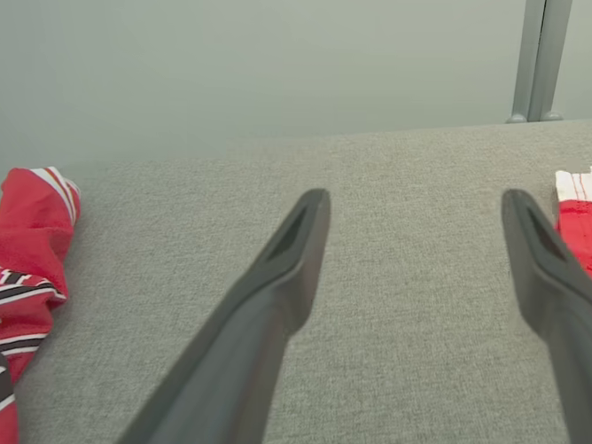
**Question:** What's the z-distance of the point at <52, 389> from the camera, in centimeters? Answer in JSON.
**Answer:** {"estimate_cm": 23.9}

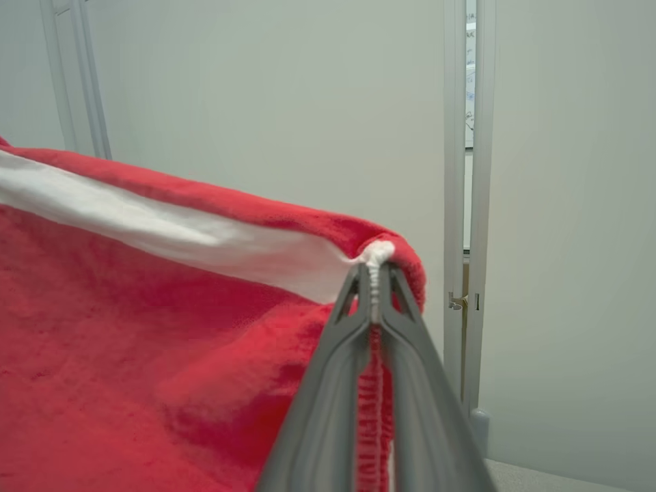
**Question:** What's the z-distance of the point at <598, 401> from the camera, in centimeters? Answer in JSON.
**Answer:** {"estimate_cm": 55.6}

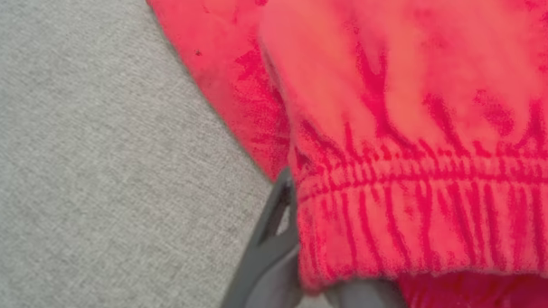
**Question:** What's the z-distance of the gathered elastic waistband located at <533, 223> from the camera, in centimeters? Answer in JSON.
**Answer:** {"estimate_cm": 7.6}

